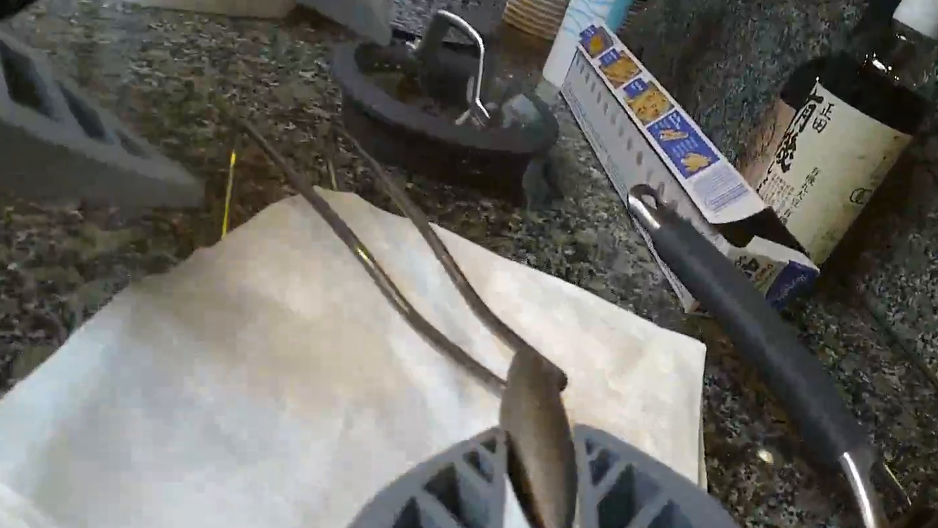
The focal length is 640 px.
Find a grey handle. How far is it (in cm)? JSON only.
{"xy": [774, 350], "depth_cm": 25.7}
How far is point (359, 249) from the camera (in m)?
0.224
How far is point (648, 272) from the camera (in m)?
0.390
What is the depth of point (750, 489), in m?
0.271
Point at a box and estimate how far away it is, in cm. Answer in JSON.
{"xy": [644, 140], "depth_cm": 43.0}
